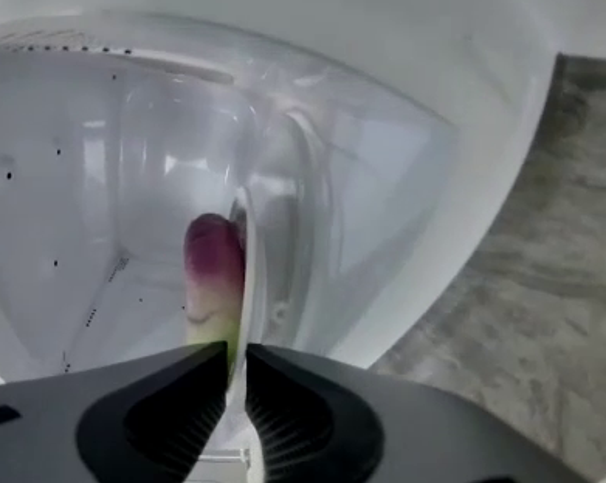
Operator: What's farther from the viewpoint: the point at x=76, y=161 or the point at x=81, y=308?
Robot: The point at x=81, y=308
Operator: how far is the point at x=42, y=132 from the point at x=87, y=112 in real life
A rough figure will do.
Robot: 2 inches
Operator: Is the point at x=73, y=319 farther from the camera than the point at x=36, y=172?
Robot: Yes
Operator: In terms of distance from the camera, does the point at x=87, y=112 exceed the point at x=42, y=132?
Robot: Yes
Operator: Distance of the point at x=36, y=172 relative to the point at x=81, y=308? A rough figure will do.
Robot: 7 inches
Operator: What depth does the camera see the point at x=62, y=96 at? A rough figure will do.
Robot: 4 inches
